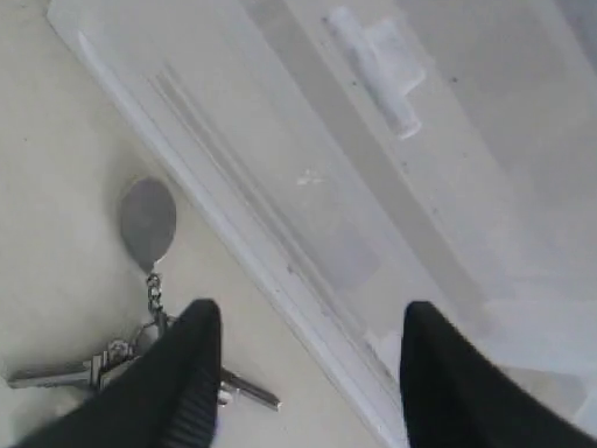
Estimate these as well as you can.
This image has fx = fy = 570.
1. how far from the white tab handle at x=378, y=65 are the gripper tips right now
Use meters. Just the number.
0.058
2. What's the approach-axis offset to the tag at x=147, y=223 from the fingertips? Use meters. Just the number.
0.141
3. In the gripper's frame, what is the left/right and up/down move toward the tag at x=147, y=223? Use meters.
left: 0.078; down: 0.035
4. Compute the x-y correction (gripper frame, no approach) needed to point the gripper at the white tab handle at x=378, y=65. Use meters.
right: 0.012; up: 0.055
